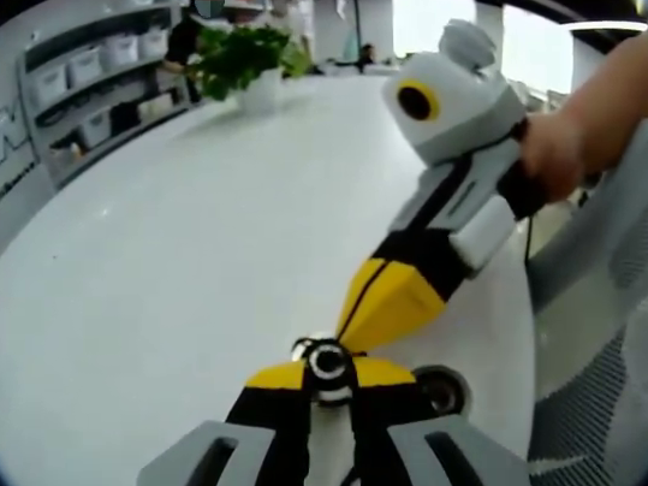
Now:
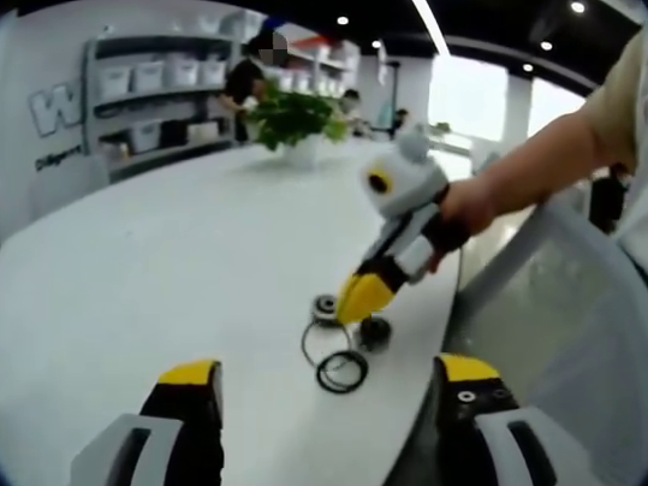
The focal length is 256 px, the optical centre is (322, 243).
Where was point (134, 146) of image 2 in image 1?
[85, 142]
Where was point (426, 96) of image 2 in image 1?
[390, 30]
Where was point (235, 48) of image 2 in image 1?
[174, 13]
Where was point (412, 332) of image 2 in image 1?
[491, 367]
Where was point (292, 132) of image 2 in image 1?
[241, 73]
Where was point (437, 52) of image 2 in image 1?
out of view
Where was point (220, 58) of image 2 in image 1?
[161, 28]
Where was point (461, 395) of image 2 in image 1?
on the gripper
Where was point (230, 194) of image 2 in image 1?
[171, 164]
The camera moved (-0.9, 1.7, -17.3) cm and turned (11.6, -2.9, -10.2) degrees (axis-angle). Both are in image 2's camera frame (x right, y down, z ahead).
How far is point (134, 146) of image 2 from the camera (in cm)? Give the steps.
In image 1: (85, 142)
Lens distortion: too large to triangulate
Depth ≈ 164.5 cm
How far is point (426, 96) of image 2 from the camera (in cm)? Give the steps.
In image 1: (390, 30)
Lens distortion: too large to triangulate
Depth ≈ 409.9 cm
